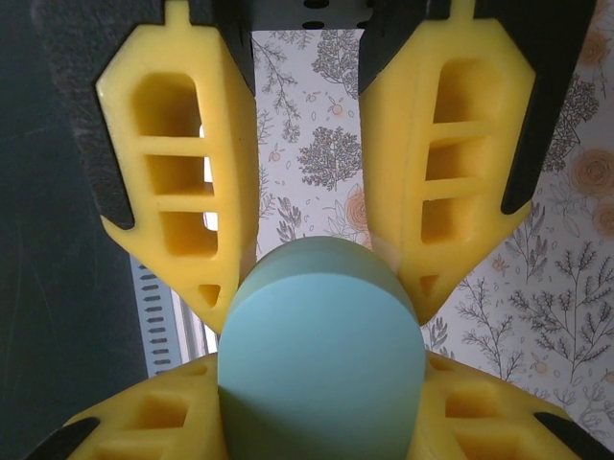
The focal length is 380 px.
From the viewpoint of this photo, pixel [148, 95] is 2.4 inches away.
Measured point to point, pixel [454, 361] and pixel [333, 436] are 1.2 inches apart.
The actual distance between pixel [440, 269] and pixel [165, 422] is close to 2.4 inches.
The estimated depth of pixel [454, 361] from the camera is 3.2 inches.
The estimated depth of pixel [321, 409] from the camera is 2.7 inches.
